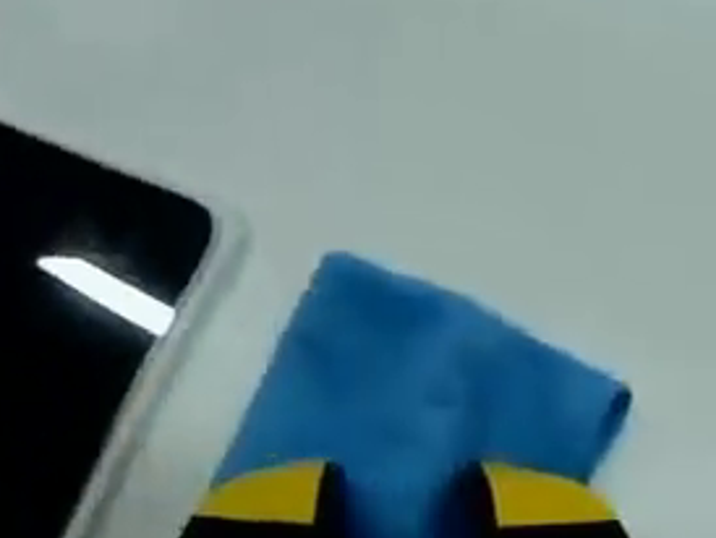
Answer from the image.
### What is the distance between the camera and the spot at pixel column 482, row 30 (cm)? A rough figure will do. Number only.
20

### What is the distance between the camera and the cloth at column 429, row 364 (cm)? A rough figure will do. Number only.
13

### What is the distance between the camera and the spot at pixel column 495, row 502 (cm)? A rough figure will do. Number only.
10

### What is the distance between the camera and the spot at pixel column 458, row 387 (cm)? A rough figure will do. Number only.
12

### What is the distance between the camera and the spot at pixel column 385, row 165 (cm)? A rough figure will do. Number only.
18

